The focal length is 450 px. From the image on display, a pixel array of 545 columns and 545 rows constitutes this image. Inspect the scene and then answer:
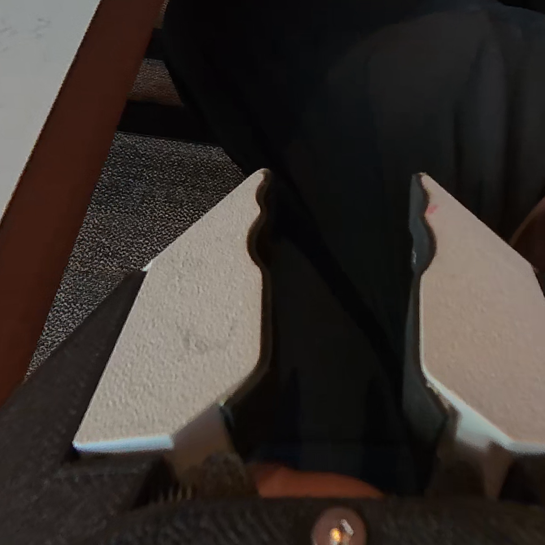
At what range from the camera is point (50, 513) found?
0.212 feet

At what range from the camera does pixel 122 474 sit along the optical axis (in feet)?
0.220

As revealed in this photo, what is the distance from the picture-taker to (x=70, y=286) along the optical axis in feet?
2.716

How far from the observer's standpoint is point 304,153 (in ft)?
0.761

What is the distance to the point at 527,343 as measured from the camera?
0.073 meters

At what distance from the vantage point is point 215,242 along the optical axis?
104 millimetres

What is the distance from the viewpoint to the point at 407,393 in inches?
3.12

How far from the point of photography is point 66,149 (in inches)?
5.13

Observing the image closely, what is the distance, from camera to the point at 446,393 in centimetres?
6.8
